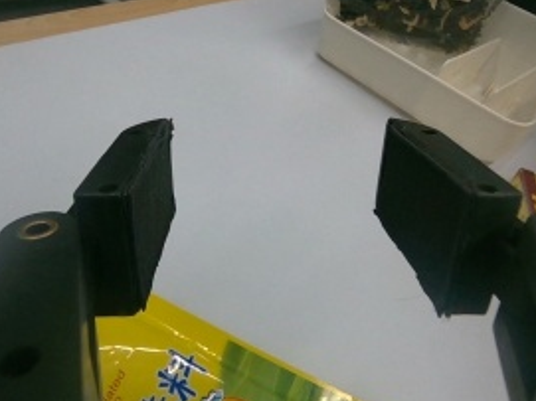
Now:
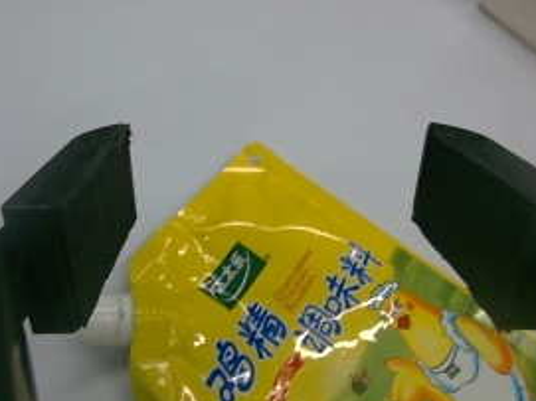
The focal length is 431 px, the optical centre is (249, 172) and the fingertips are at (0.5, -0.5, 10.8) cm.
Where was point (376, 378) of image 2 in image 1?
out of view
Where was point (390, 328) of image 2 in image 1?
out of view
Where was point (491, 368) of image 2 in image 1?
out of view
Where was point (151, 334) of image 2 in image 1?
out of view
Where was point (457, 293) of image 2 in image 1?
[297, 380]
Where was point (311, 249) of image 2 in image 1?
[123, 371]
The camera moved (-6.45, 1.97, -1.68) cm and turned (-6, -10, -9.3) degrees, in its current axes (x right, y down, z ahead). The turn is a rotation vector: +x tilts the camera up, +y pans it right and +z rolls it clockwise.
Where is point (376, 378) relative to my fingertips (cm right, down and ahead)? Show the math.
Match in image 1: out of view, so can't triangulate
Depth ≈ 18.3 cm
Right of the camera = (x − centre x) × depth / focal length = (376 − 249) × 18.3 / 431 = 5.4 cm
Down from the camera = (y − centre y) × depth / focal length = (378 − 172) × 18.3 / 431 = 8.7 cm
Offset = (right, down, depth) − fingertips = (5.4, 8.7, 18.3) − (0.5, -0.5, 10.8) = (4.9, 9.2, 7.5) cm
Between the fingers? no
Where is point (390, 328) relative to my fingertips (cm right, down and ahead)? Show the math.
Match in image 1: out of view, so can't triangulate
Depth ≈ 19.7 cm
Right of the camera = (x − centre x) × depth / focal length = (390 − 249) × 19.7 / 431 = 6.4 cm
Down from the camera = (y − centre y) × depth / focal length = (328 − 172) × 19.7 / 431 = 7.1 cm
Offset = (right, down, depth) − fingertips = (6.4, 7.1, 19.7) − (0.5, -0.5, 10.8) = (5.9, 7.6, 8.9) cm
Between the fingers? no
